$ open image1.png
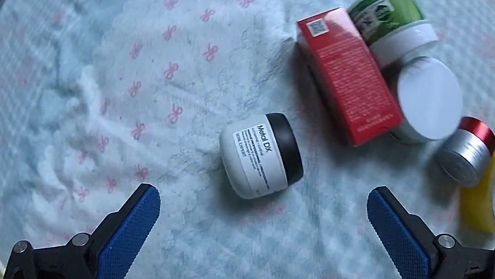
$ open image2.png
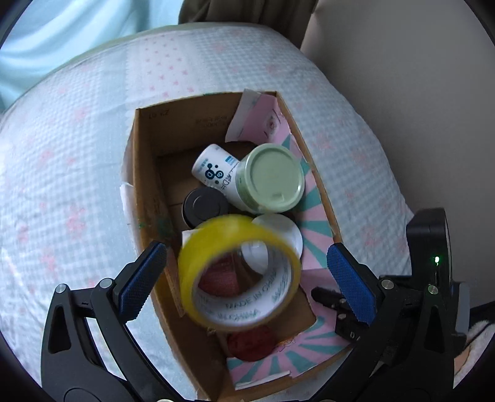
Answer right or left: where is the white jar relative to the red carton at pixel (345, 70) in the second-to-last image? left
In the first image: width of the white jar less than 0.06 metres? yes
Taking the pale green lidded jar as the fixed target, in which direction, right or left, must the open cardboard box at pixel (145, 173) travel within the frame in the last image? right
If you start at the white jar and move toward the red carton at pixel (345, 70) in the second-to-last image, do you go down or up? up
